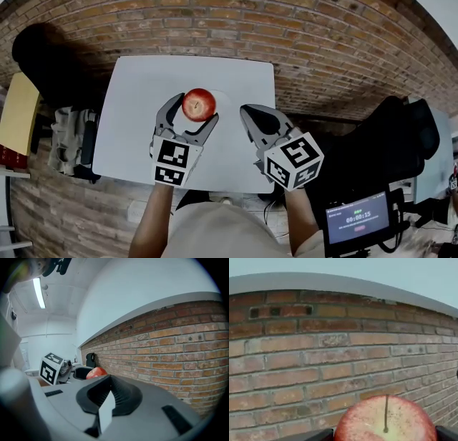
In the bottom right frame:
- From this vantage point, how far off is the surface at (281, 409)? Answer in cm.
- 39.9 centimetres.
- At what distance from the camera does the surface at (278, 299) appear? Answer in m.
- The surface at (278, 299) sits about 0.455 metres away.
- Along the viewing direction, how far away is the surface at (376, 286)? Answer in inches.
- It's roughly 16.8 inches from the lens.
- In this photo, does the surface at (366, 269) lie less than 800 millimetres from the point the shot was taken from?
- yes
